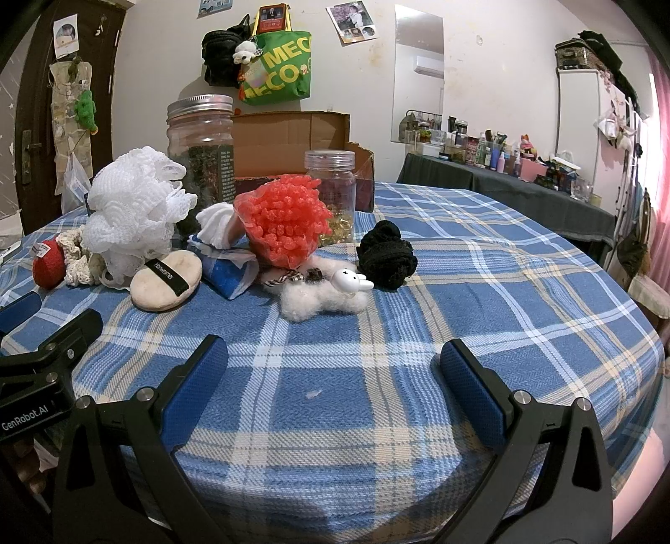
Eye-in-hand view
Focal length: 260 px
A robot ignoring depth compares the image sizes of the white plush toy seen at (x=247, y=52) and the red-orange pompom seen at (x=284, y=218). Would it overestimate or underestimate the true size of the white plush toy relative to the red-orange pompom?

Underestimate

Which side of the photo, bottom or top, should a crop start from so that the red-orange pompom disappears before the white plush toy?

Bottom

